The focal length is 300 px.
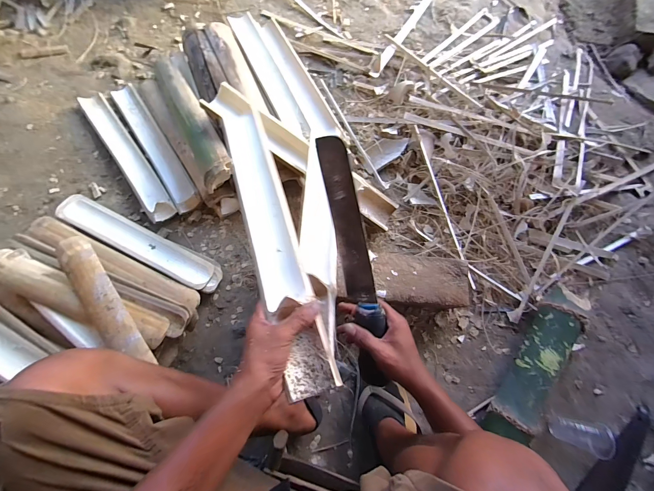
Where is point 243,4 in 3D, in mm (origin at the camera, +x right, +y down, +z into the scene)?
(-272, -779, 962)

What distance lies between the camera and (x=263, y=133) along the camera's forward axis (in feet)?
1.794

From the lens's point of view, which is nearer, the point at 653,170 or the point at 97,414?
the point at 97,414

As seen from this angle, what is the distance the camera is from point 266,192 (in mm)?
484

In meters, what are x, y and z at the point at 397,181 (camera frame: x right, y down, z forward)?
(0.192, -0.173, 0.803)

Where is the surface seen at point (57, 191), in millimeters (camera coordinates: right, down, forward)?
(-698, -140, 771)

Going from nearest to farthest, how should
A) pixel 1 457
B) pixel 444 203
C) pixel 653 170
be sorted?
1. pixel 1 457
2. pixel 444 203
3. pixel 653 170

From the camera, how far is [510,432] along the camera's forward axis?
593 mm

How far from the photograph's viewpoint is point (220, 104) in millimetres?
690

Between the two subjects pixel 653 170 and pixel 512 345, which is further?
pixel 653 170

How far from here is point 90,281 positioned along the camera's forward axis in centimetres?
59.1

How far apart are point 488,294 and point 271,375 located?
62.6cm

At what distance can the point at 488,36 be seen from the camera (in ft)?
3.138

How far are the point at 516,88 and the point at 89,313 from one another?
3.950 ft

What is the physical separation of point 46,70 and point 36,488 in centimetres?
107.7

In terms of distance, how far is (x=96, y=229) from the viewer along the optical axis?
68.4cm

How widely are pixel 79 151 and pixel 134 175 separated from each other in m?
0.189

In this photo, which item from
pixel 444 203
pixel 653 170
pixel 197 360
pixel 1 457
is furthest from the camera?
pixel 653 170

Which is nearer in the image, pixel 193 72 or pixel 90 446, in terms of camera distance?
pixel 90 446

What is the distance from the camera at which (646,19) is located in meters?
0.963

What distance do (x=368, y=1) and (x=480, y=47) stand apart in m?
0.402

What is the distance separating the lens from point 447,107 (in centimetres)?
79.6

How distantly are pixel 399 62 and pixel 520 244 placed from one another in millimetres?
630
